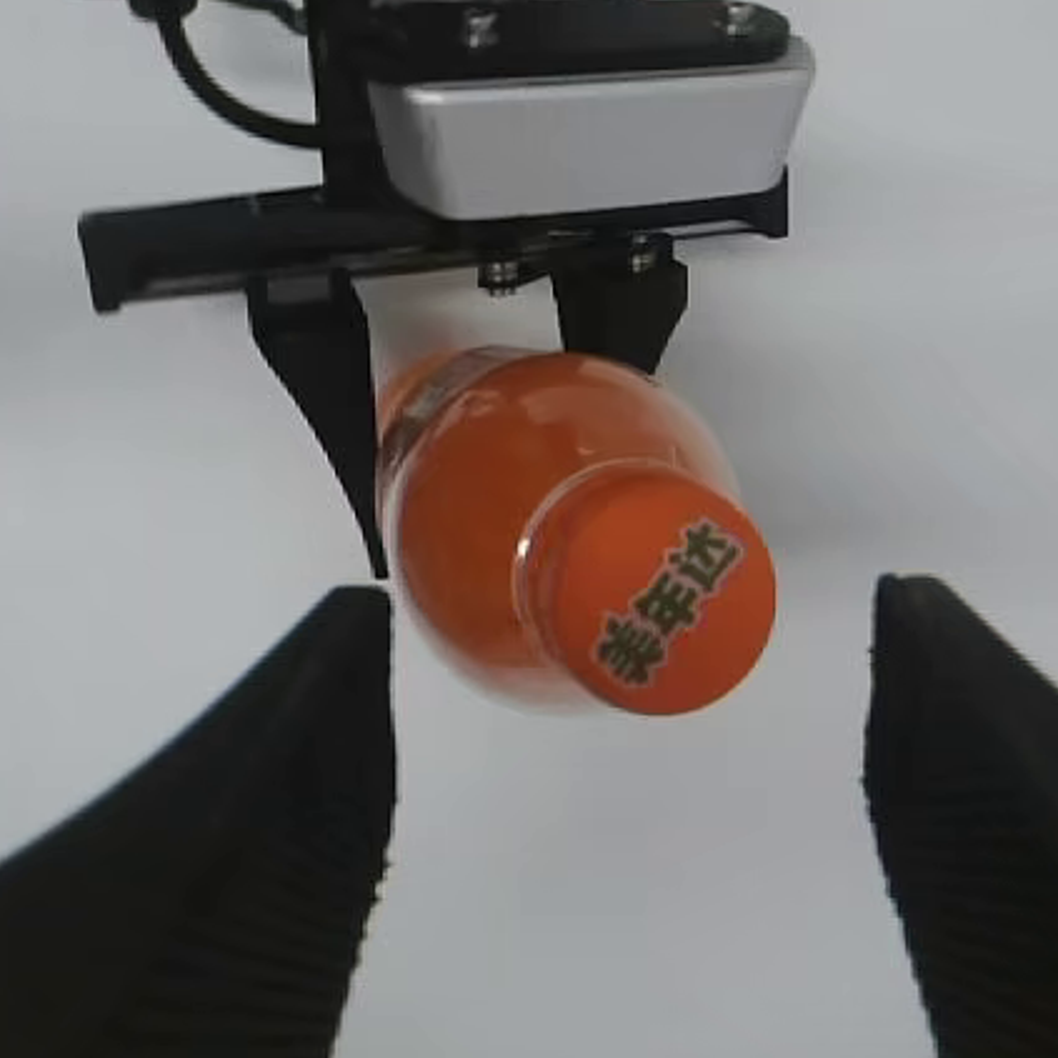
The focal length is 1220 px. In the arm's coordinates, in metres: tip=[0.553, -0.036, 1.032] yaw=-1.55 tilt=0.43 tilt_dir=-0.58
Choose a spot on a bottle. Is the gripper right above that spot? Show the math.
Bottle: pixel (579, 554)
Where the gripper would land: (576, 612)
Offset right in the picture ≈ 0.001 m
Offset up in the picture ≈ 0.007 m
Picture right, in the arm's axes = (cos(yaw), sin(yaw)) = (cos(-1.55), sin(-1.55)) = (0.021, -1.000)
Picture up, in the arm's axes = (-sin(yaw), cos(yaw)) = (1.000, 0.021)
Move = offset right · picture right + offset up · picture up = 0.001 · (0.021, -1.000) + 0.007 · (1.000, 0.021) = (0.007, -0.001) m
Target = tip + move = (0.553, -0.036) + (0.007, -0.001) = (0.560, -0.037) m
Length of the move = √(0.007² + (-0.001)²) = 0.007 m
Lined up (within 0.02 m)? 0.007 < 0.02, so yes
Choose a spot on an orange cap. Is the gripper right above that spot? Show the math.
Orange cap: pixel (651, 579)
Where the gripper would land: (576, 612)
Offset right in the picture ≈ 0.009 m
Offset up in the picture ≈ 0.004 m
Picture right, in the arm's axes = (cos(yaw), sin(yaw)) = (cos(-1.55), sin(-1.55)) = (0.021, -1.000)
Picture up, in the arm's axes = (-sin(yaw), cos(yaw)) = (1.000, 0.021)
Move = offset right · picture right + offset up · picture up = 0.009 · (0.021, -1.000) + 0.004 · (1.000, 0.021) = (0.004, -0.009) m
Target = tip + move = (0.553, -0.036) + (0.004, -0.009) = (0.557, -0.045) m
Length of the move = √(0.004² + (-0.009)²) = 0.010 m
Lined up (within 0.02 m)? 0.010 < 0.02, so yes
